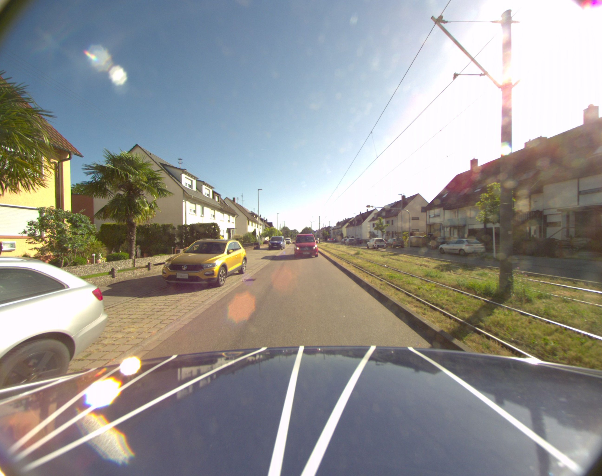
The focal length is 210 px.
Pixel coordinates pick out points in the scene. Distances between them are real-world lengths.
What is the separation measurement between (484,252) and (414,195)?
1450 inches

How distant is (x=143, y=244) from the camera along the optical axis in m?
15.7

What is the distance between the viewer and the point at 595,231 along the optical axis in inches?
610

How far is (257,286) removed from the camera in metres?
7.72

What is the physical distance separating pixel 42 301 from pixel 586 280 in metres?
14.0

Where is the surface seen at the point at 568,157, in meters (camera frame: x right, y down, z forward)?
(24.03, -7.42, 19.05)

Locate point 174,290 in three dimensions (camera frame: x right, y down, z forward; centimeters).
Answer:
(-415, 163, 684)

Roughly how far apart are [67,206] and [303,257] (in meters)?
14.4

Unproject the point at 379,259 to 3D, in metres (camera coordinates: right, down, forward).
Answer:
(5.00, 1.26, 13.68)

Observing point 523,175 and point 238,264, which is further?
point 523,175

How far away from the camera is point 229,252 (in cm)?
828

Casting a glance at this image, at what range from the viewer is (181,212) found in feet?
73.4

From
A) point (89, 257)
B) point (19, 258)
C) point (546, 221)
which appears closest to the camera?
point (19, 258)

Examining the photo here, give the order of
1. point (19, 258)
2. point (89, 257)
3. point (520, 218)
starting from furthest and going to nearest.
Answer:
1. point (520, 218)
2. point (89, 257)
3. point (19, 258)

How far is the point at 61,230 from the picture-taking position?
6501mm

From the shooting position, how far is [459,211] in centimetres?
3042

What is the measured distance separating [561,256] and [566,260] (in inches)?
47.1

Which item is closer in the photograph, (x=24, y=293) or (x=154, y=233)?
(x=24, y=293)

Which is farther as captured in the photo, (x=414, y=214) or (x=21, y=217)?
(x=414, y=214)

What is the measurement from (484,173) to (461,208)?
232 inches

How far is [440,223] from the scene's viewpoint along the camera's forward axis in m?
34.6

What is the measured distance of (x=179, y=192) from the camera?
22.3 meters

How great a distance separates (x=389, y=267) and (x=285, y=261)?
7.31 meters
